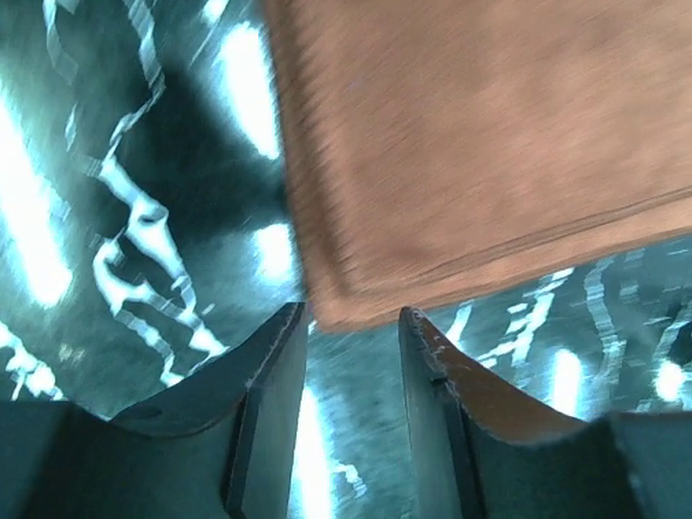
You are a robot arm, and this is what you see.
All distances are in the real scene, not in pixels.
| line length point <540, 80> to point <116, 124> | 5.7 inches |
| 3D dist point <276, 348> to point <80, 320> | 3.8 inches |
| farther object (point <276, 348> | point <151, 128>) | point <151, 128> |
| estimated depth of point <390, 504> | 10.4 inches |
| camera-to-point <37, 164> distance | 6.0 inches |
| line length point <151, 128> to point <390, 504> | 8.1 inches |
